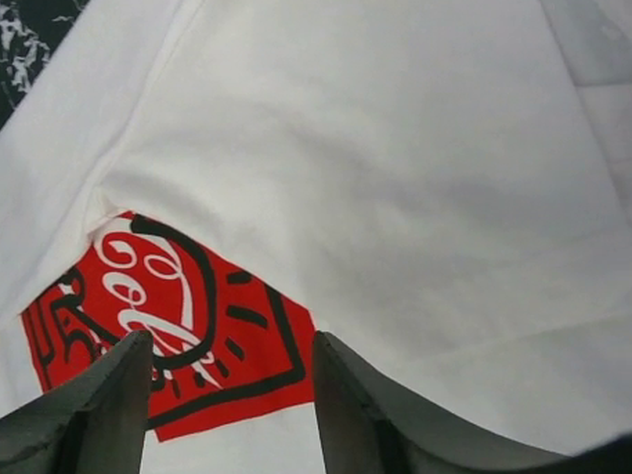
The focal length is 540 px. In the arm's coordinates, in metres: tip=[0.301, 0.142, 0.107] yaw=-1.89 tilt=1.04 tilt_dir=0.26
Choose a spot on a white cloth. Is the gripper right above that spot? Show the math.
White cloth: at (351, 114)
Going straight down, the gripper lands at: (388, 310)
Error right in the image ≈ -0.013 m
Error up in the image ≈ 0.078 m
Image right, in the arm's axes = (cos(yaw), sin(yaw)) = (cos(-1.89), sin(-1.89)) = (-0.314, -0.949)
Image up, in the arm's axes = (-sin(yaw), cos(yaw)) = (0.949, -0.314)
Move = error right × image right + error up × image up = -0.013 × (-0.314, -0.949) + 0.078 × (0.949, -0.314) = (0.078, -0.012) m
Goal = tip + move = (0.301, 0.142) + (0.078, -0.012) = (0.379, 0.130) m
Length of the move = √(0.078² + (-0.012)²) = 0.079 m
Lined up (within 0.02 m)? 0.079 ≥ 0.02, so no
